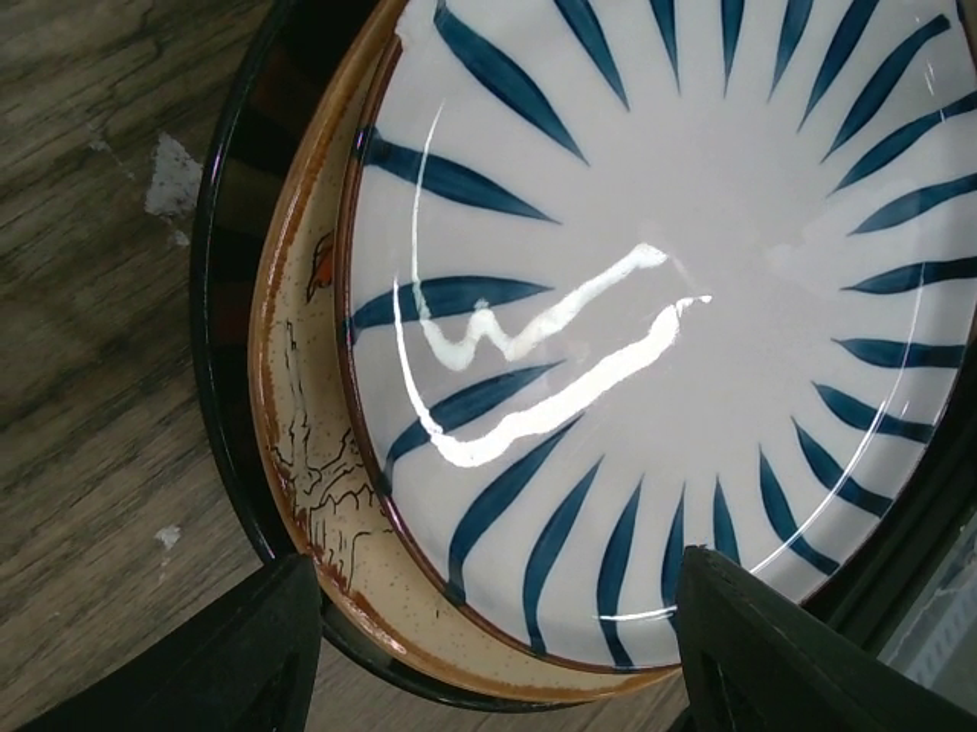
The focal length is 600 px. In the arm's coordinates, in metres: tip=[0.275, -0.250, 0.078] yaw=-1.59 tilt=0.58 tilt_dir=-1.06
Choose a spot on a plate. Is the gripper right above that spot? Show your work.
Plate: pixel (657, 270)
Going straight down, the gripper lands at: (421, 521)
Offset right in the image ≈ 0.066 m
Offset up in the image ≈ 0.050 m
Image right, in the arm's axes = (cos(yaw), sin(yaw)) = (cos(-1.59), sin(-1.59)) = (-0.019, -1.000)
Image up, in the arm's axes = (-sin(yaw), cos(yaw)) = (1.000, -0.019)
Move = offset right × image right + offset up × image up = 0.066 × (-0.019, -1.000) + 0.050 × (1.000, -0.019) = (0.049, -0.067) m
New position = tip + move = (0.275, -0.250) + (0.049, -0.067) = (0.324, -0.317) m
Length of the move = √(0.049² + (-0.067)²) = 0.083 m
Lined up (within 0.02 m)? 0.083 ≥ 0.02, so no
